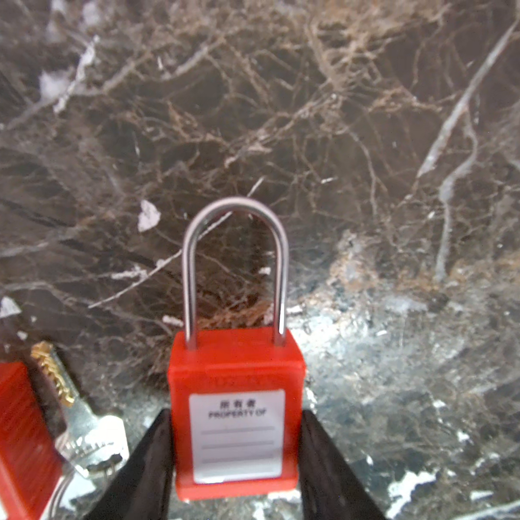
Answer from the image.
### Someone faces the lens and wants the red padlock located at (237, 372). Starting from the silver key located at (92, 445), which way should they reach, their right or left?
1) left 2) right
1

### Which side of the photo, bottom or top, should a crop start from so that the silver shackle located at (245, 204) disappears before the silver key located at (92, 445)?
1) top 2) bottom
1

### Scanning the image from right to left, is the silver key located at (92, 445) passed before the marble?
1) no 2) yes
1

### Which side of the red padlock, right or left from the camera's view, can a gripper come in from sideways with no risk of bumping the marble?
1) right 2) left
2

